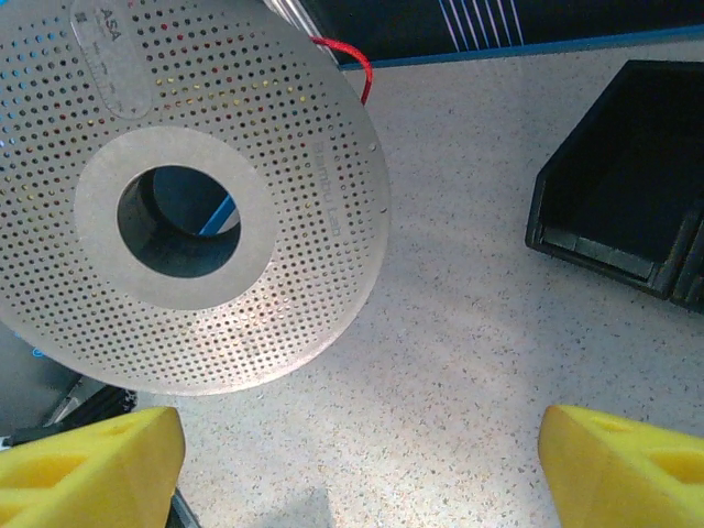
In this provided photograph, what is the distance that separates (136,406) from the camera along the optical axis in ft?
2.05

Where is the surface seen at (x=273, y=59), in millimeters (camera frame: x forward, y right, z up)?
(169, -32, 82)

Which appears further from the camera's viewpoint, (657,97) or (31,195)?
(657,97)

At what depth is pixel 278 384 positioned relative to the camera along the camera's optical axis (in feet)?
1.64

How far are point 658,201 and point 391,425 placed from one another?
31.2 cm

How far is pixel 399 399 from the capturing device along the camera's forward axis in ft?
1.34

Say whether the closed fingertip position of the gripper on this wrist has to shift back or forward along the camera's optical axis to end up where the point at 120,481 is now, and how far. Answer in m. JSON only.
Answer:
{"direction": "back", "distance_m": 0.022}

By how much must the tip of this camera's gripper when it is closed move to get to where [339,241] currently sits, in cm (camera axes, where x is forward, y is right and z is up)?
(11.2, -0.8, 4.7)

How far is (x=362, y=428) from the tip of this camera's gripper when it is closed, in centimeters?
34.4

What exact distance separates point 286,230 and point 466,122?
0.45 meters

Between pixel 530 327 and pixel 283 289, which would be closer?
pixel 283 289

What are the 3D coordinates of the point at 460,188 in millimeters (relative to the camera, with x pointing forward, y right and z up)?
(515, 128, 95)

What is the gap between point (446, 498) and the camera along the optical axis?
34.2 centimetres

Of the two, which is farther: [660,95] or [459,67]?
[459,67]

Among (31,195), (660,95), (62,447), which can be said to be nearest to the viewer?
(62,447)

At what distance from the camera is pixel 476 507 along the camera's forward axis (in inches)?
12.91

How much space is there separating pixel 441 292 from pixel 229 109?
323mm

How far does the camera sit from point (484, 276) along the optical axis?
43.3cm

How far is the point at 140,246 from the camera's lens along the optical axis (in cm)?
20.1

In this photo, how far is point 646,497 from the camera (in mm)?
61

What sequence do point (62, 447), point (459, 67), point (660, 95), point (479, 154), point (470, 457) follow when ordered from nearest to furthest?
1. point (62, 447)
2. point (470, 457)
3. point (660, 95)
4. point (479, 154)
5. point (459, 67)

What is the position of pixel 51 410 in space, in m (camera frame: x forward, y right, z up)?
(0.736, -0.522, -0.246)

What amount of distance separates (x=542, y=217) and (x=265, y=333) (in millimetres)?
274

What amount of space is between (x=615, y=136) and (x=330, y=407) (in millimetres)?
385

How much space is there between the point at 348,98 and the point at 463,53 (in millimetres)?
592

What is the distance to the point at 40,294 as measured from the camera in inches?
7.74

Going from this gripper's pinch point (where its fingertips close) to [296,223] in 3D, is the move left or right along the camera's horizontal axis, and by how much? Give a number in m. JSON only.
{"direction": "left", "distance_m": 0.028}
